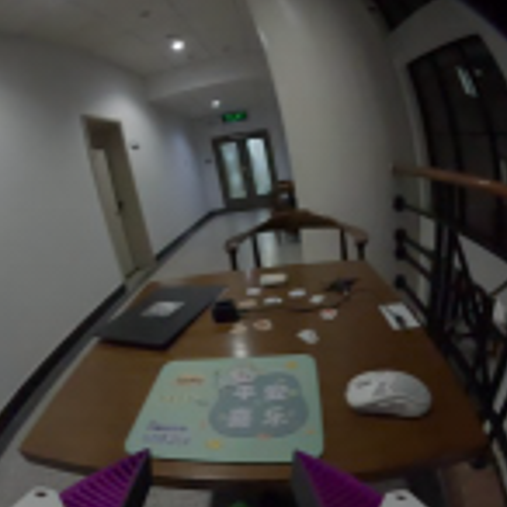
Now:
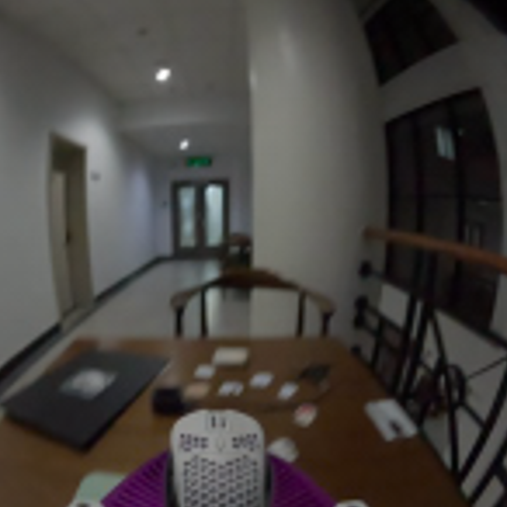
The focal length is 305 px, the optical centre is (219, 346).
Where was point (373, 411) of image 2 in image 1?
[384, 310]
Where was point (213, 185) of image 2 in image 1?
[253, 138]
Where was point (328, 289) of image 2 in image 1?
[365, 224]
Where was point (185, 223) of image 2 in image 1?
[233, 177]
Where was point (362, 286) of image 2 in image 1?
[399, 219]
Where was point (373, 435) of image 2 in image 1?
[383, 326]
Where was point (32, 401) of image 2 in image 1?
[120, 327]
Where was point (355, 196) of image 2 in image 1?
[379, 137]
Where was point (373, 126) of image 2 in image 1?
[383, 73]
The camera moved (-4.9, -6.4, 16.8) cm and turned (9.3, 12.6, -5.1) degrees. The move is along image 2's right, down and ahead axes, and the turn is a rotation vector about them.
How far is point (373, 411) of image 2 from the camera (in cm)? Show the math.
In image 1: (384, 310)
Lens distortion: too large to triangulate
Estimated depth ≈ 47.2 cm
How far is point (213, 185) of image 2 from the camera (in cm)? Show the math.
In image 1: (253, 138)
Lens distortion: too large to triangulate
Estimated depth ≈ 617.4 cm
